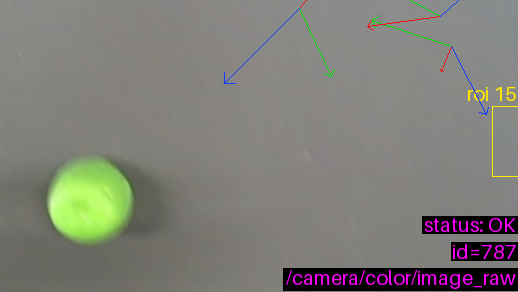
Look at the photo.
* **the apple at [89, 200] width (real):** 81 mm
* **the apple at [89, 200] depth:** 518 mm
